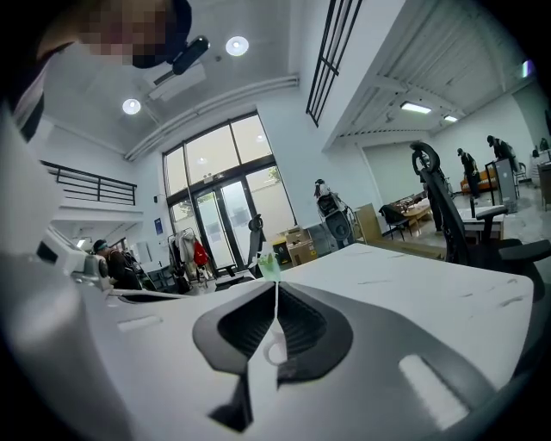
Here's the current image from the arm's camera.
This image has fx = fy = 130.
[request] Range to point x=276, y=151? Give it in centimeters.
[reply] about 301.4cm
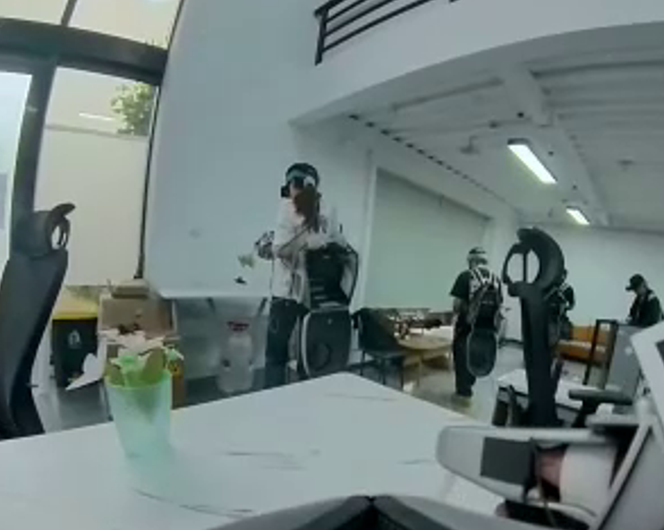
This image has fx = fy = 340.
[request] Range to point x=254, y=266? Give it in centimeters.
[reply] about 291.4cm
